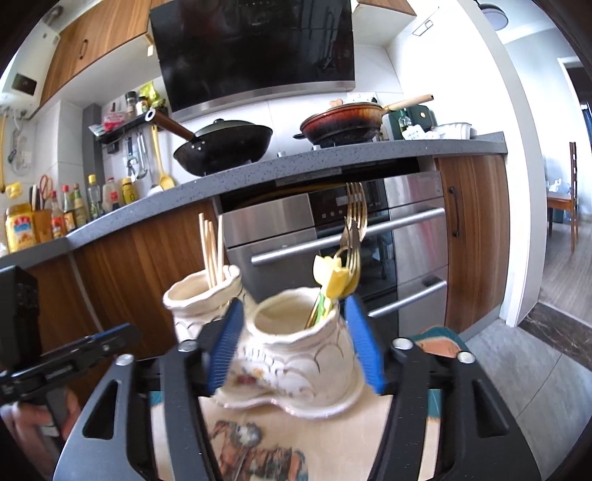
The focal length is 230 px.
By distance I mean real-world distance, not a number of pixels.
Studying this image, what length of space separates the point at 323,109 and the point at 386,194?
2.366 feet

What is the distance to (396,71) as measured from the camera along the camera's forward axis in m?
0.969

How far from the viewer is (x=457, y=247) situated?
1.906ft

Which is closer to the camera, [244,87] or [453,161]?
[453,161]

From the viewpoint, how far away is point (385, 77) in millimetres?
977

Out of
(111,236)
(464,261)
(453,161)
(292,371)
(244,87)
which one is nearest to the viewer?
(292,371)

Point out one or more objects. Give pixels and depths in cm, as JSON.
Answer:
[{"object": "grey counter", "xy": [333, 163], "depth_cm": 45.1}, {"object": "steel oven", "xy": [333, 237], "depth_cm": 46.7}, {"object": "small white vase", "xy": [296, 355], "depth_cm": 15.5}]

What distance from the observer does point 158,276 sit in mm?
462

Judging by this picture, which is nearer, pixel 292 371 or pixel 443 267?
pixel 292 371

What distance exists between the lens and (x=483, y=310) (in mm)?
682

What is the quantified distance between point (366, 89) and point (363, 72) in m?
0.121

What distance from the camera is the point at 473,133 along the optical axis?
0.670 metres

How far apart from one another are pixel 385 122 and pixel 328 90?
12.84 inches

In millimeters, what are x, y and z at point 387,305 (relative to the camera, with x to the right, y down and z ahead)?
(235, 155, 538)

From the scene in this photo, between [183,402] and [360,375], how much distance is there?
204mm

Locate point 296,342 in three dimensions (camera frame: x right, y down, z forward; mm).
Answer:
(0, 69, 151)

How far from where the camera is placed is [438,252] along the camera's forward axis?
570mm

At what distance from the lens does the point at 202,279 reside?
23.7 centimetres
